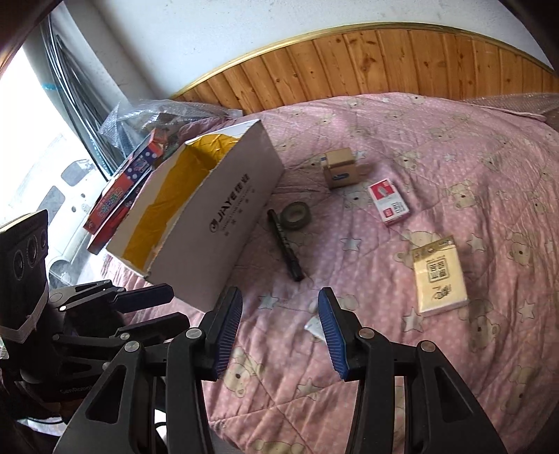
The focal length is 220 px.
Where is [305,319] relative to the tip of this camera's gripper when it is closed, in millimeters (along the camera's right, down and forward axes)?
(29, 57, 103)

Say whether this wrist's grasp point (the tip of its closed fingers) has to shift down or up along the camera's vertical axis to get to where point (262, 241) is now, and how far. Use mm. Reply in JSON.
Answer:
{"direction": "up", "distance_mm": 29}

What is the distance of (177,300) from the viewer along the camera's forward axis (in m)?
0.324

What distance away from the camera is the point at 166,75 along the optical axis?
0.661 metres

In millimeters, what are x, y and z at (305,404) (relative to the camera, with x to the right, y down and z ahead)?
(27, 172, 171)

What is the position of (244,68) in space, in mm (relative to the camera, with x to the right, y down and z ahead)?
(-121, -581, 568)

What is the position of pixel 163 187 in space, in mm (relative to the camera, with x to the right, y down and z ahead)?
(-256, -110, 418)

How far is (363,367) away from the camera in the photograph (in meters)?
0.063

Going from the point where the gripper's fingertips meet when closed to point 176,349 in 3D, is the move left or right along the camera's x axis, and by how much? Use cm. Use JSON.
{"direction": "left", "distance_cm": 4.0}

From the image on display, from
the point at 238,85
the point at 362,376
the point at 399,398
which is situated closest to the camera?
the point at 362,376

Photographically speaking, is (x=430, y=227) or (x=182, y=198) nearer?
(x=430, y=227)

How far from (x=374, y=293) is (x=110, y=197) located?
0.876m

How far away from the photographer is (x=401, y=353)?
0.065m

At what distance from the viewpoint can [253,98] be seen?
673 millimetres

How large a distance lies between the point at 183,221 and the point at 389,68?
0.628m

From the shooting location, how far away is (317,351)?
0.204m

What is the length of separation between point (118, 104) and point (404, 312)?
121.3 centimetres

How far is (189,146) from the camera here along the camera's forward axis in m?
0.441

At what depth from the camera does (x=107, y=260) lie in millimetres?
544

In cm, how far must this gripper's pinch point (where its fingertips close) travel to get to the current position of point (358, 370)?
7.3

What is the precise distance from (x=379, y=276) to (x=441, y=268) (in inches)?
2.99

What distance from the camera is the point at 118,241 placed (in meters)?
0.339

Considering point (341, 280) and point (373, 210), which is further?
point (373, 210)

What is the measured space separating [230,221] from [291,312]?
0.155m

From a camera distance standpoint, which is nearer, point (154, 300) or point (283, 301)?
point (154, 300)

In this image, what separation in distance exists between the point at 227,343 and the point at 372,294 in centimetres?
18.5

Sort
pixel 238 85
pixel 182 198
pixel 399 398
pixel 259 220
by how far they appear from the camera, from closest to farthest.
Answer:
1. pixel 399 398
2. pixel 259 220
3. pixel 182 198
4. pixel 238 85
